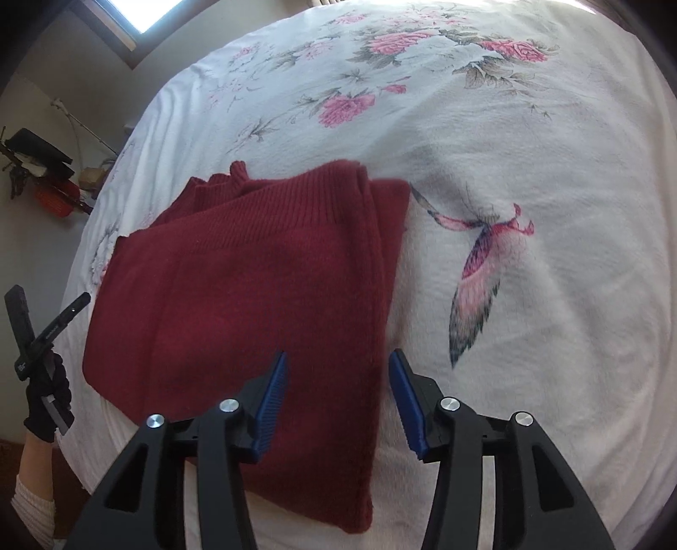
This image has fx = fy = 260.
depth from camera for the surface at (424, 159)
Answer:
The surface at (424, 159) sits about 19.3cm away.
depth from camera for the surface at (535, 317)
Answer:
The surface at (535, 317) sits about 12.8cm away.
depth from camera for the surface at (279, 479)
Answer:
The surface at (279, 479) sits about 13.9cm away.
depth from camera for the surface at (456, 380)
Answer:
The surface at (456, 380) sits about 13.7cm away.
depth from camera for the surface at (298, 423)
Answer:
The surface at (298, 423) sits about 14.8cm away.
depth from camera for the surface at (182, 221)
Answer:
The surface at (182, 221) sits about 28.9cm away.
